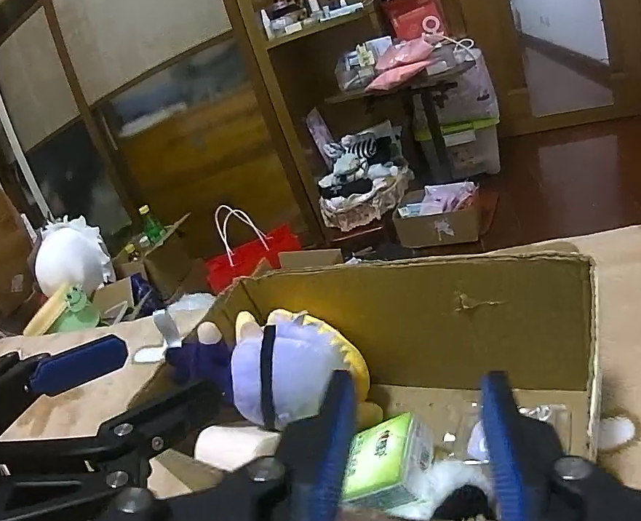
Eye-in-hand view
Input: What's the depth to the spot at (610, 361)?
Output: 24.6 cm
Input: Depth estimate for the spot at (169, 376), please.
Output: 26.7 cm
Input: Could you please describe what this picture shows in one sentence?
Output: A black gripper with blue-lined jaws is positioned in front of an open cardboard box holding a plush toy and other small items, in a cluttered room.
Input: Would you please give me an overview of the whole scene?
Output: In the foreground, black gripper parts with blue pads reach toward an open cardboard box that contains a plush toy, a green and white package and some other items. The box rests on a beige surface, with a white, spiky-topped object and a green bottle off to the left. Behind it are a red bag with white handles, wooden furniture, shelves piled with belongings and a shiny reddish-brown floor.
